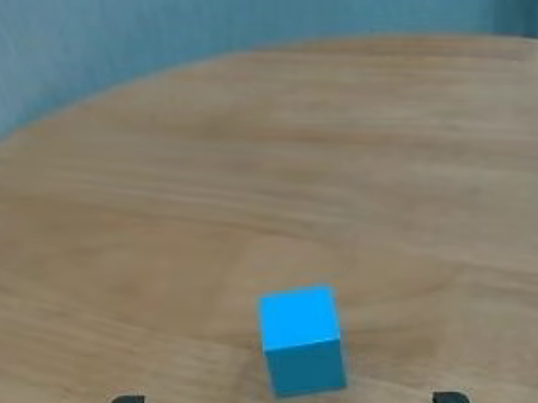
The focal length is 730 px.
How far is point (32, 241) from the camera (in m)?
0.410
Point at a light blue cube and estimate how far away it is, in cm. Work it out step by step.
Pixel: (298, 320)
Edge pixels: (294, 292), (308, 392)
Size in pixels = √((308 - 294)² + (392 - 292)²) = 101 px
Real size ≈ 4.1 cm
Depth = focal length · real size / size in pixels = 730 · 4.1 / 101 = 29.6 cm
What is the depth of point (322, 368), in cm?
28.6
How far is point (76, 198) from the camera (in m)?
0.436
